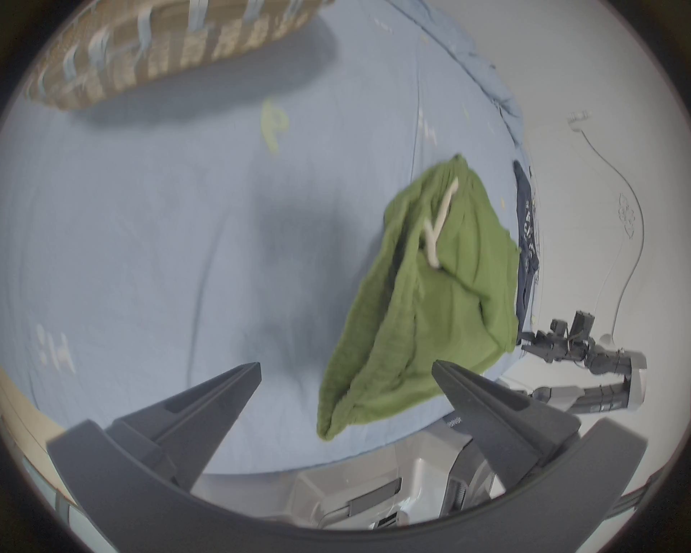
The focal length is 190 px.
How much is the distance from the point at (183, 249) to the point at (303, 303) in millimeters? Tell me briefly.
Answer: Roughly 82mm in a straight line.
How much is the distance from the point at (241, 171) to the point at (338, 314) in millimeters? Tell me briefly.
Answer: Roughly 119mm in a straight line.
How much is the distance from the point at (450, 198) to the point at (257, 365) in millimeters? Tell me briefly.
Answer: Roughly 207mm in a straight line.
Is the distance from the camera to the point at (450, 198) smaller than the distance from the camera to the point at (183, 249)? Write 1 for yes and 0 for no.
Answer: 0
Give the depth of the point at (475, 131) relative to the camera. Report lengths in millimeters. Answer in a sentence.
Answer: The depth is 282mm.
